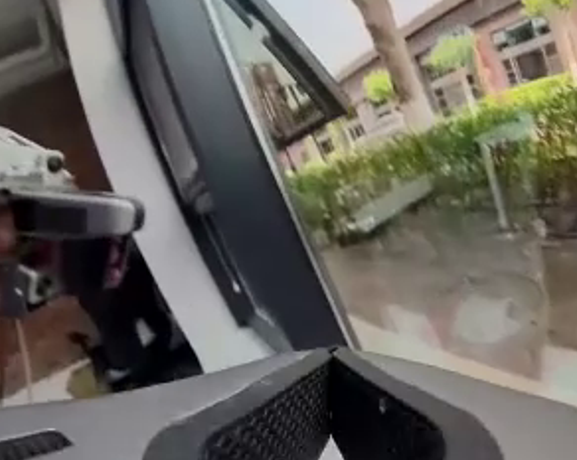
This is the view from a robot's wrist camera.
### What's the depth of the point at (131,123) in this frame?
About 119.1 centimeters.

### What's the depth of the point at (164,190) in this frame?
About 126.5 centimeters.

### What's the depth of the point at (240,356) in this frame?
About 116.4 centimeters.

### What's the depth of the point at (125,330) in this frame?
About 151.7 centimeters.

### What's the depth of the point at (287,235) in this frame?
About 57.2 centimeters.

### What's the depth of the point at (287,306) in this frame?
About 59.2 centimeters.

